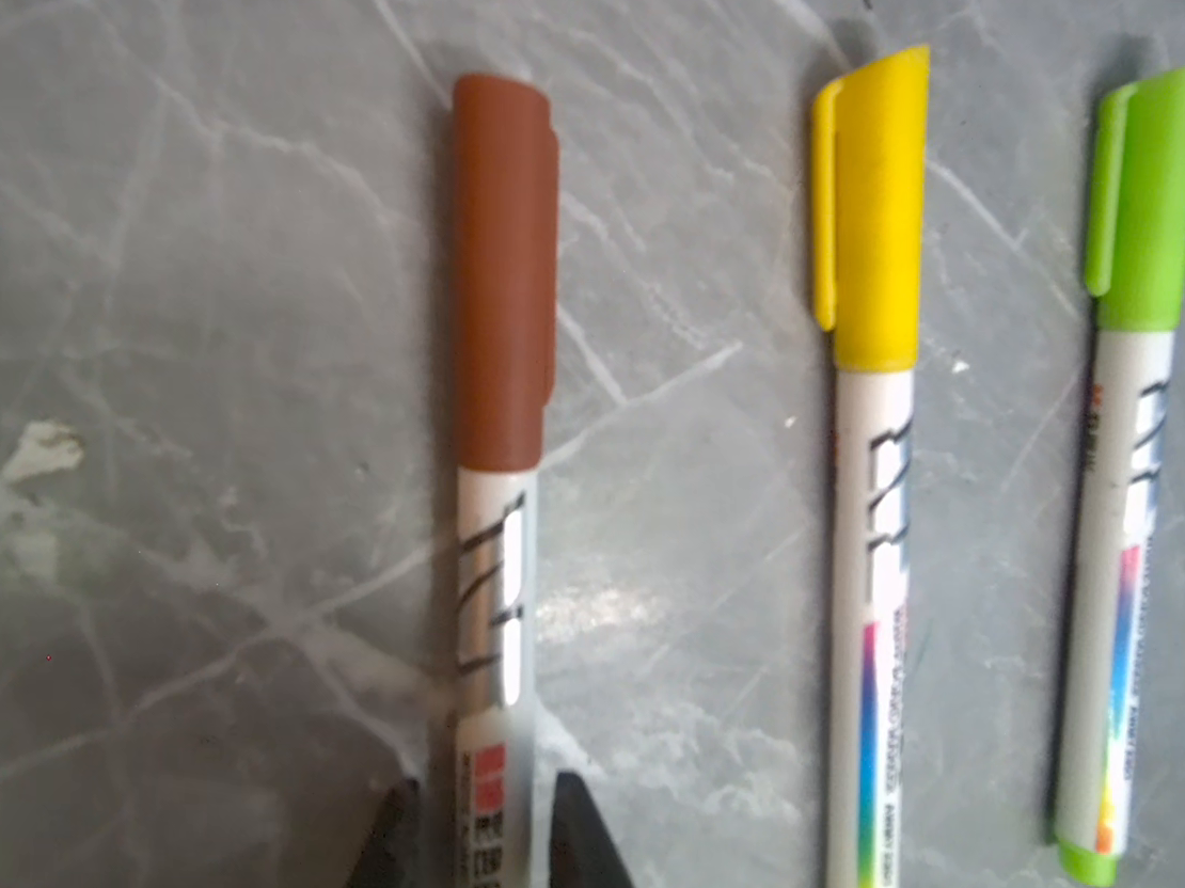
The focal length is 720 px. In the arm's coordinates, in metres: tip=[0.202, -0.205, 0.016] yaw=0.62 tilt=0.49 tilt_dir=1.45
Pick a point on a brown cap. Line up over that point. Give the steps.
Brown cap: pixel (504, 256)
Where the gripper would land: (482, 820)
Offset right in the picture ≈ 0.002 m
Offset up in the picture ≈ 0.068 m
Picture right, in the arm's axes = (cos(yaw), sin(yaw)) = (cos(0.62), sin(0.62)) = (0.814, 0.581)
Picture up, in the arm's axes = (-sin(yaw), cos(yaw)) = (-0.581, 0.814)
Move = offset right × picture right + offset up × picture up = 0.002 × (0.814, 0.581) + 0.068 × (-0.581, 0.814) = (-0.038, 0.057) m
Target = tip + move = (0.202, -0.205) + (-0.038, 0.057) = (0.164, -0.148) m
Length of the move = √((-0.038)² + 0.057²) = 0.069 m
Lined up already (within 0.02 m)? 0.069 ≥ 0.02, so no
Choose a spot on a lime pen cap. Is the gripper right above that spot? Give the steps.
Lime pen cap: pixel (1151, 114)
Where the gripper would land: (482, 820)
Offset right in the picture ≈ 0.116 m
Offset up in the picture ≈ 0.093 m
Picture right, in the arm's axes = (cos(yaw), sin(yaw)) = (cos(0.62), sin(0.62)) = (0.814, 0.581)
Picture up, in the arm's axes = (-sin(yaw), cos(yaw)) = (-0.581, 0.814)
Move = offset right × picture right + offset up × picture up = 0.116 × (0.814, 0.581) + 0.093 × (-0.581, 0.814) = (0.040, 0.143) m
Target = tip + move = (0.202, -0.205) + (0.040, 0.143) = (0.242, -0.062) m
Length of the move = √(0.040² + 0.143²) = 0.148 m
Lined up (within 0.02 m)? 0.148 ≥ 0.02, so no
